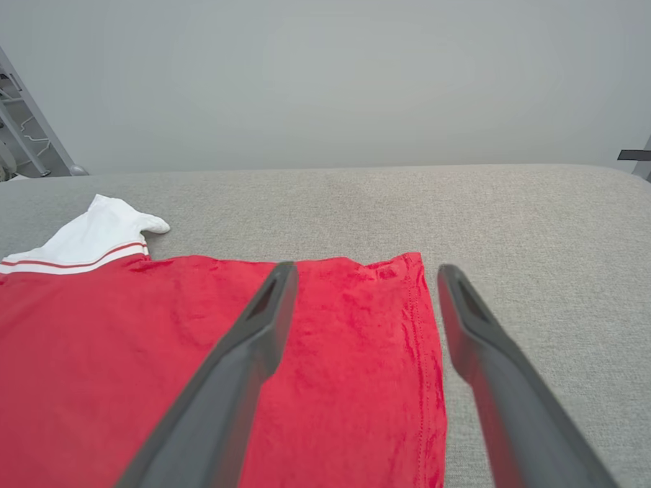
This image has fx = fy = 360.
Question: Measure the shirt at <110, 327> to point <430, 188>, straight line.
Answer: 32.4 cm

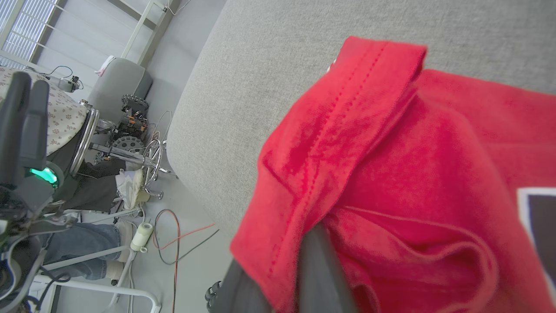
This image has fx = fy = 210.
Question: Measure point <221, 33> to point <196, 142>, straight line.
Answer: 19.8 cm

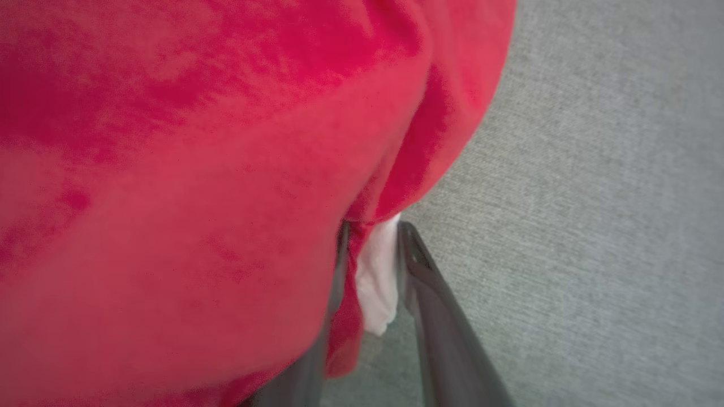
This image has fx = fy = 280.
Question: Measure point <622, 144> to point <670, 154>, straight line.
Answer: 2.3 cm

